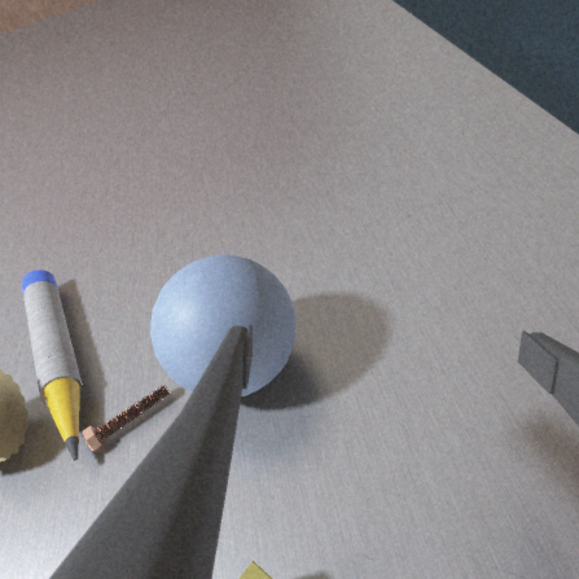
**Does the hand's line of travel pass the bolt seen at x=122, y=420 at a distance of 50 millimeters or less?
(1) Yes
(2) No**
(2) No

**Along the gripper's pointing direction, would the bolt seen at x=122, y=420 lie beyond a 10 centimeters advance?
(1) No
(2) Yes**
(1) No

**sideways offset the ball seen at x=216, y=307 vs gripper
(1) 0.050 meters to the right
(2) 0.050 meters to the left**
(2) 0.050 meters to the left

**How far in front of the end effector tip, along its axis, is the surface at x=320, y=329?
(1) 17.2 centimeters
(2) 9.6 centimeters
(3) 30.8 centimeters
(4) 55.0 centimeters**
(2) 9.6 centimeters

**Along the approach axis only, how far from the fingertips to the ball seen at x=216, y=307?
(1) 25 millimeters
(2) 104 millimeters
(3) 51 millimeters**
(3) 51 millimeters

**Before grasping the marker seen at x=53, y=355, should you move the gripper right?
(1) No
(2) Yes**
(1) No

